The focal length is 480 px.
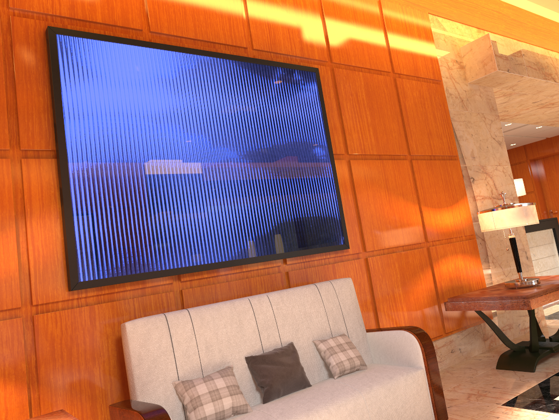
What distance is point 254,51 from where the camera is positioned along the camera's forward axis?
143 inches

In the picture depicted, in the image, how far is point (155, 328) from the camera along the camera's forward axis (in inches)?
97.3

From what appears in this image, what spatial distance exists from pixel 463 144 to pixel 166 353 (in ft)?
12.6

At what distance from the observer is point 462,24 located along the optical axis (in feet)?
18.3

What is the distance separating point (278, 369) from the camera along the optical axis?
8.70 ft

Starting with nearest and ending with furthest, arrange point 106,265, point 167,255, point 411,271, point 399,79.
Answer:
point 106,265 < point 167,255 < point 411,271 < point 399,79

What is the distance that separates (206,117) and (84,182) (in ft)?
2.95

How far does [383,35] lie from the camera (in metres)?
4.57

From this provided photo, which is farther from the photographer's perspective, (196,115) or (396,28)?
(396,28)

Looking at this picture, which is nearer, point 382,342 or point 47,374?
point 47,374

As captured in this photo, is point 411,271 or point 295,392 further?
point 411,271

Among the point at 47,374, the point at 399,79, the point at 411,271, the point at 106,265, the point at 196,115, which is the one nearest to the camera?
the point at 47,374

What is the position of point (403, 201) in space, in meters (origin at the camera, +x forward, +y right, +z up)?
(4.23, 1.08, -0.10)

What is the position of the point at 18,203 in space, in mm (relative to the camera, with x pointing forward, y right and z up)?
(2475, -1337, -67)

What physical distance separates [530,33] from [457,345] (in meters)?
4.57

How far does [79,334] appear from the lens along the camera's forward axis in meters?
2.50

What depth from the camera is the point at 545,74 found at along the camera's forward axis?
19.0ft

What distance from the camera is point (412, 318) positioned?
157 inches

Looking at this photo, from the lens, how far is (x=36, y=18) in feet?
8.94

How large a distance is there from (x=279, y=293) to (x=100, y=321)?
1.04 m

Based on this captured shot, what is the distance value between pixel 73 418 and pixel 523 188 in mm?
9018

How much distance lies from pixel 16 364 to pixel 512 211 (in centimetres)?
355

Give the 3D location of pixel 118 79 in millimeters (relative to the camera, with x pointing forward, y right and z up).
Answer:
(2859, -950, 658)
